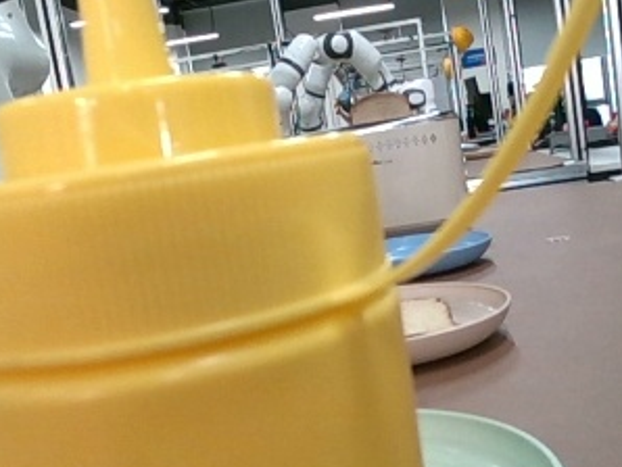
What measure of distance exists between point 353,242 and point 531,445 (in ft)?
0.876

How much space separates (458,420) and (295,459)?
30.1 centimetres

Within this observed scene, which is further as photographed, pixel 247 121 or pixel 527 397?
pixel 527 397

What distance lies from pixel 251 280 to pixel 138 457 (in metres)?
0.023

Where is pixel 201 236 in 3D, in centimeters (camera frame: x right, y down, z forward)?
(-1.2, 0.0, 8.9)

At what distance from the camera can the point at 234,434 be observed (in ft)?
0.296

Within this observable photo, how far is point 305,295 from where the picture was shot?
0.308 feet

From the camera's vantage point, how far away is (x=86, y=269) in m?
0.087

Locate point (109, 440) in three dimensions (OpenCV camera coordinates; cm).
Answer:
(-2.2, 2.3, 8.9)

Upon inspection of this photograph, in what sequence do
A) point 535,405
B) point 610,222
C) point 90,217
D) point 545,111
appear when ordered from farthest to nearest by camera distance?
point 610,222, point 535,405, point 545,111, point 90,217

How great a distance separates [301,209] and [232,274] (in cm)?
1.1

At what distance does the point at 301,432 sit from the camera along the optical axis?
0.305 feet

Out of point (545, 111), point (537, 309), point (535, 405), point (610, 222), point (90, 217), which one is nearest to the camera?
point (90, 217)

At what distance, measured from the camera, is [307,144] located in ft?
0.313

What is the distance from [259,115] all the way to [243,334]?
2.7 cm

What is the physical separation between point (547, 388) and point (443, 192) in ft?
2.436

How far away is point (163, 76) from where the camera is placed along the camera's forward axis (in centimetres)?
9.7

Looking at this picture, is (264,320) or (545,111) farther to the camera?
(545,111)

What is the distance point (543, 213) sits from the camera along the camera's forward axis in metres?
1.279

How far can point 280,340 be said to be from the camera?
9.3 cm

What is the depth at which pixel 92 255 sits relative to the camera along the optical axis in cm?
8.7

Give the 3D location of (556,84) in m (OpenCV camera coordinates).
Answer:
(0.054, -0.033, 0.176)
